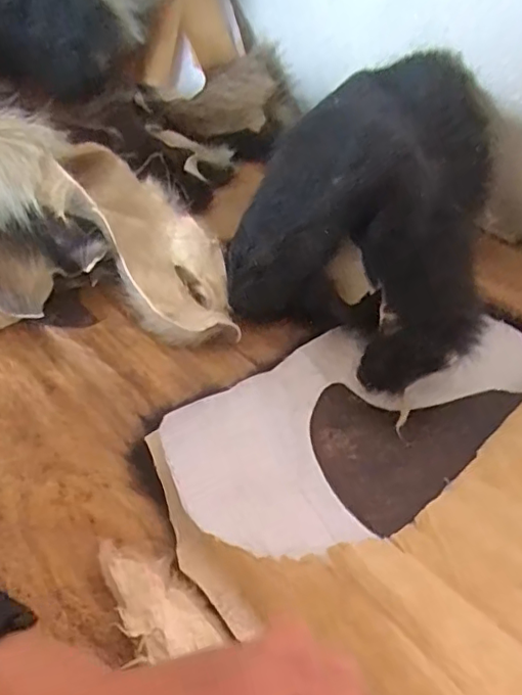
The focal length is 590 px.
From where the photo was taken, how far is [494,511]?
343 mm

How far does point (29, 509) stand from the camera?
13.77 inches

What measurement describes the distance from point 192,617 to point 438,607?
125 mm

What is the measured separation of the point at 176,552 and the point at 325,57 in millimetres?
541

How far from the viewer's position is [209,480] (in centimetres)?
34.5

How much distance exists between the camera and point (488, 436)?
1.245 feet

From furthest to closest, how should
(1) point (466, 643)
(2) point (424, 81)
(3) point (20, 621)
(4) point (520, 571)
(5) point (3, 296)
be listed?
(2) point (424, 81) → (5) point (3, 296) → (4) point (520, 571) → (1) point (466, 643) → (3) point (20, 621)

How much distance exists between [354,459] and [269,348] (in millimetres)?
116

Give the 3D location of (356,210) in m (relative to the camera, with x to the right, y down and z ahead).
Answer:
(0.064, -0.093, 0.408)

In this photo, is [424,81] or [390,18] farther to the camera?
[390,18]

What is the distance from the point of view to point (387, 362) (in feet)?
1.327

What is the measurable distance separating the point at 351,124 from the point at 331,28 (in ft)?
0.832

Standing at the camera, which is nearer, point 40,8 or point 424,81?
point 424,81

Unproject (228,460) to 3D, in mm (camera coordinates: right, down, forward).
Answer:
(-20, 69, 358)

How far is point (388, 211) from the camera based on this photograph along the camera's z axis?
15.80 inches

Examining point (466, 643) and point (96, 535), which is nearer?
point (466, 643)

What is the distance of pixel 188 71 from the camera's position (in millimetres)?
627

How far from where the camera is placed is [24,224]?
45.7cm

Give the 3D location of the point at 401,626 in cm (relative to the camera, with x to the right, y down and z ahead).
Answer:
(6.8, 13.5, 28.7)

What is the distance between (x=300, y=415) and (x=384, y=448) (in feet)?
0.192

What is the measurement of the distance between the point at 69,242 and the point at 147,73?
25.5 cm

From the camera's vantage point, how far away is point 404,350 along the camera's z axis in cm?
40.0

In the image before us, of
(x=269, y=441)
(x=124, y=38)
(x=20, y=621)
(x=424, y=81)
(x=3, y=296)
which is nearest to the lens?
(x=20, y=621)
